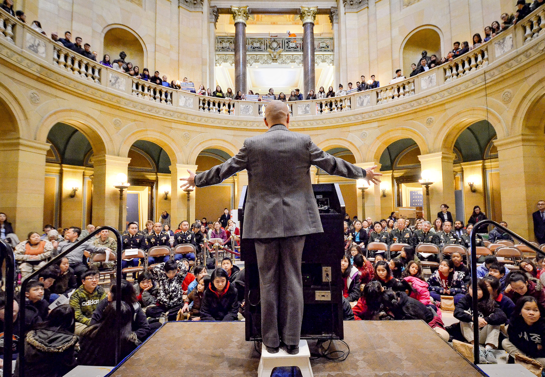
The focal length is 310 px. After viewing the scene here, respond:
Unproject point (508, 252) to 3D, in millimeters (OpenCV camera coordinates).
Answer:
(4539, 1230, 5992)

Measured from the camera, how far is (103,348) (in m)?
3.07

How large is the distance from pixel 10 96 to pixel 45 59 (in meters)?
1.44

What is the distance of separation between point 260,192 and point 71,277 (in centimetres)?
483

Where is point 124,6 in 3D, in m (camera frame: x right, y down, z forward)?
(-6.01, -7.39, 12.65)

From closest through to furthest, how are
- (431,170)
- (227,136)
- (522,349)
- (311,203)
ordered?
1. (311,203)
2. (522,349)
3. (431,170)
4. (227,136)

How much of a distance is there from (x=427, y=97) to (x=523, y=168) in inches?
145

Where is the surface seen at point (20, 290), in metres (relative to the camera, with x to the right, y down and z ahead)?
(-1.78, 0.72, 2.20)

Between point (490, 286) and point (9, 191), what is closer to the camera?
point (490, 286)

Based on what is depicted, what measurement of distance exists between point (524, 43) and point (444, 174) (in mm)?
4035

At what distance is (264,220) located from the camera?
200cm

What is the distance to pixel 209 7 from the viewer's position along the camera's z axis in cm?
1534

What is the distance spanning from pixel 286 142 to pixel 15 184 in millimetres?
8112

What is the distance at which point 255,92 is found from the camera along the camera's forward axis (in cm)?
2070

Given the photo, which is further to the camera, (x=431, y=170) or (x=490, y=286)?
(x=431, y=170)

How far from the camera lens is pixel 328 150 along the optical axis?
561 inches

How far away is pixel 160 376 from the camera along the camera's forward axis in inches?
81.7

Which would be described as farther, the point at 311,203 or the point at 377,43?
the point at 377,43

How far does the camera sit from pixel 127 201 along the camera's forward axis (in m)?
14.0

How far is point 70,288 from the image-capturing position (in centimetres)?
530

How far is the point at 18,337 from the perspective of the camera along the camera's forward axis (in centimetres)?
310

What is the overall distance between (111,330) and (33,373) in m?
0.67

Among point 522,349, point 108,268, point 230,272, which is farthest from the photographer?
point 108,268
